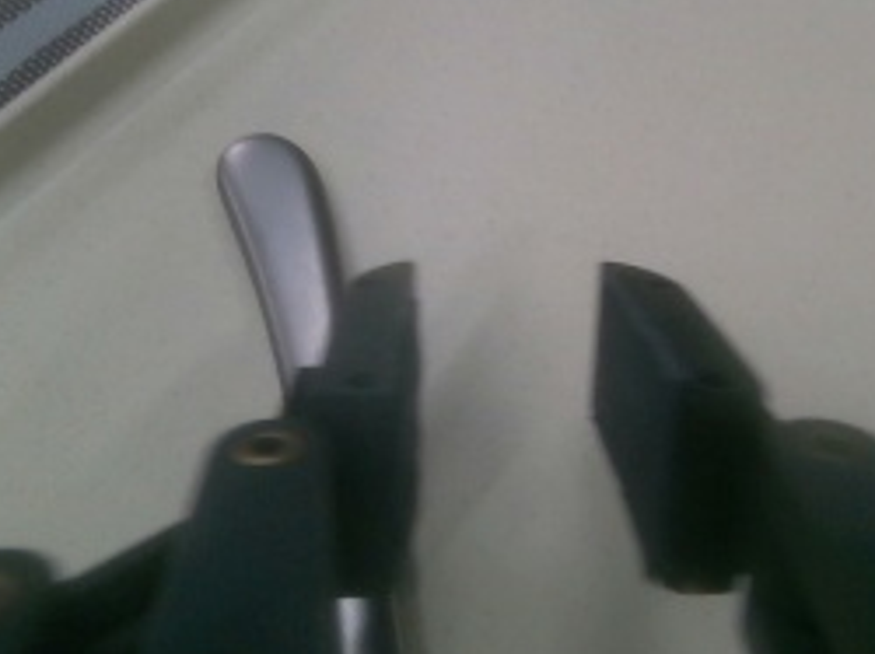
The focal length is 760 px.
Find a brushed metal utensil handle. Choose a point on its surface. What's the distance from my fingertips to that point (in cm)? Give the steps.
Where the fingertips would meet: pixel (499, 330), depth ≈ 11.4 cm
Brushed metal utensil handle: pixel (271, 187), depth ≈ 14.5 cm
Forward = object depth − fingertip depth = 14.5 − 11.4 = 3.1 cm
Right of the fingertips ≈ -4.1 cm
Down from the fingertips ≈ -2.5 cm
Straight-line distance = √(forward² + right² + down²) = √(3.1² + (-4.1)² + (-2.5)²) = 5.7 cm
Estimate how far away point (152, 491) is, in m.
0.124
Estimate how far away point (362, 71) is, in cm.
15.8
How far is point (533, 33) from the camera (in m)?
0.163
